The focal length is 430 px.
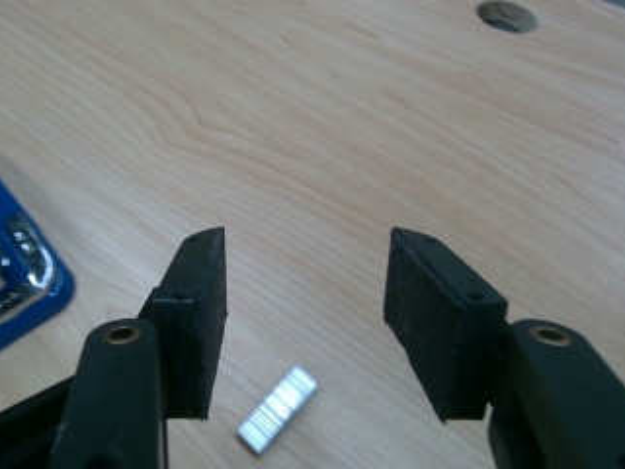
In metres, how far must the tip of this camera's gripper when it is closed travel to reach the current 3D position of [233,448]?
0.10

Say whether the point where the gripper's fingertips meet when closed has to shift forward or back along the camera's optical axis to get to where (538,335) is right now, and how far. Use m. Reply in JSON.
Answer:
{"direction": "back", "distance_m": 0.041}

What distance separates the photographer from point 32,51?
10.93 inches

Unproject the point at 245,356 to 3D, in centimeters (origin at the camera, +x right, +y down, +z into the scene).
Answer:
(-3.0, 5.3, 18.2)

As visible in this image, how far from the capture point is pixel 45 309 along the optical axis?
17.5 centimetres

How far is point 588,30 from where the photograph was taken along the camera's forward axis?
365mm

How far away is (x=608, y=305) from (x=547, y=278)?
0.03 meters

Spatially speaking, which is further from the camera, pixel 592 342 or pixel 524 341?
pixel 592 342

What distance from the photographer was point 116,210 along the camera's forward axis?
215 mm

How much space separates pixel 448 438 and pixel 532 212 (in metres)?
0.14

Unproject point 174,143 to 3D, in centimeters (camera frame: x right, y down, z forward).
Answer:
(-8.2, -5.4, 24.5)

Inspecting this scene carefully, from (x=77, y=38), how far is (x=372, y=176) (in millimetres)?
236

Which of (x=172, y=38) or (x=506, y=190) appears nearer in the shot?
(x=506, y=190)

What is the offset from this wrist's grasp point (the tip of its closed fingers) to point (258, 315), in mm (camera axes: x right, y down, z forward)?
(-22, 31, 80)

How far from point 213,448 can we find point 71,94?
0.23 metres

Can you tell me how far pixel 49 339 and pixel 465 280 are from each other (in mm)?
174

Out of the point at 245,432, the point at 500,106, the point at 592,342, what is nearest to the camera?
the point at 245,432

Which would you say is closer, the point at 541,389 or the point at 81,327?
the point at 541,389

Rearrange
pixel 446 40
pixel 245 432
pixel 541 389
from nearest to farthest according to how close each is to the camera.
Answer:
pixel 541 389, pixel 245 432, pixel 446 40

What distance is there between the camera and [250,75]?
0.947 feet

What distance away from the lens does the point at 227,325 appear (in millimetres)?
189

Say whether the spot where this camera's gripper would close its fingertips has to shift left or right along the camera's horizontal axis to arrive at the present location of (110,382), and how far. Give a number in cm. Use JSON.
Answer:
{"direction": "left", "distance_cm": 2.5}

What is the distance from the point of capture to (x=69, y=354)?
0.563 feet

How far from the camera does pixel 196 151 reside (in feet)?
0.80

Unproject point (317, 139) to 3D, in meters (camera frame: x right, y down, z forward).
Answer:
(0.002, -0.058, 0.261)

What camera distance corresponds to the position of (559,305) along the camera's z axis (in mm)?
216
